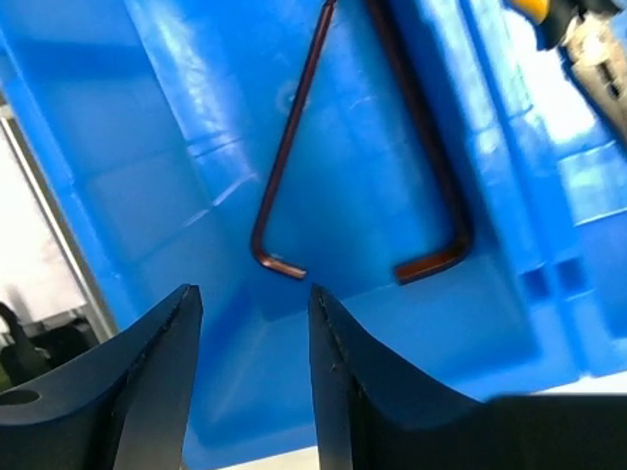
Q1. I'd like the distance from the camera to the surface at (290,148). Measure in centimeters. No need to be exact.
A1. roughly 29cm

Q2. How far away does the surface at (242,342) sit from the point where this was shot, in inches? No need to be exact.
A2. roughly 11in

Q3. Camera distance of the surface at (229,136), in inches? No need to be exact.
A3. roughly 11in

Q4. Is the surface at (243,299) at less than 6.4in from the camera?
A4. no

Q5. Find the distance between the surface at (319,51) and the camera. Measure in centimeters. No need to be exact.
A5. roughly 27cm

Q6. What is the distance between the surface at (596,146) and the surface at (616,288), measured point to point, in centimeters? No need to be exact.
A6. roughly 8cm

